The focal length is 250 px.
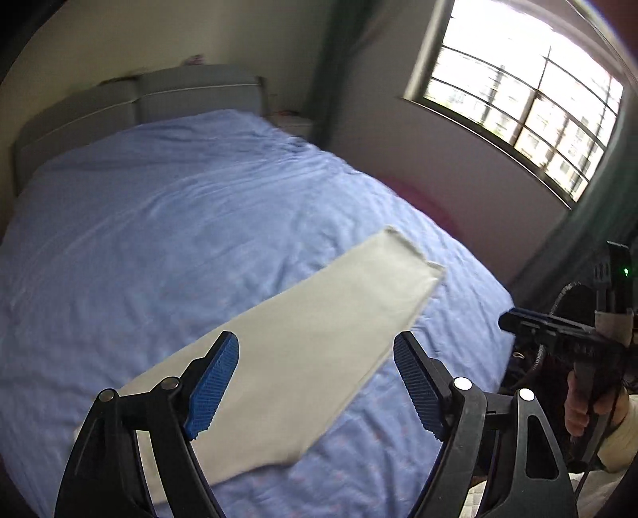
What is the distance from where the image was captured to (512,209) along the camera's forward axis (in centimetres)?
121.7

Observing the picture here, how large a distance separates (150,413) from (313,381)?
376 mm

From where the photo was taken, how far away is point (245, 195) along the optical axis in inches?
29.12

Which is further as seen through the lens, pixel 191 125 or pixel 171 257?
pixel 191 125

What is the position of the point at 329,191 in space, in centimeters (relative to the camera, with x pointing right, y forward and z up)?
(4.4, 87.9, 28.9)

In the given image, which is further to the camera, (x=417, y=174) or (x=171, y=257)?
(x=417, y=174)

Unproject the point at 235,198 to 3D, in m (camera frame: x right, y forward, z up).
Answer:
(-0.259, 0.718, 0.223)

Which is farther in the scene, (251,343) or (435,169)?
(435,169)

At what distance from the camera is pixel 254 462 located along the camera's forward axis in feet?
0.904

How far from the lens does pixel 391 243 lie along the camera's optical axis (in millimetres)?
730

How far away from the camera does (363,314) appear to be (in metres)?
0.526

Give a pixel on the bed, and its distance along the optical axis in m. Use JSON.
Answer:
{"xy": [159, 223], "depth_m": 0.566}

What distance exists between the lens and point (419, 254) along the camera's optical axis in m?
0.721

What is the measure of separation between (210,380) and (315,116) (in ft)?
7.668

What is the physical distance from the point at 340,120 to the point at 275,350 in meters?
2.090

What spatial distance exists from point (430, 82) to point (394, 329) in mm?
1955

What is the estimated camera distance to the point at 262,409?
0.343 metres

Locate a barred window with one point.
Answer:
(518, 87)

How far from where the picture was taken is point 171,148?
872 millimetres
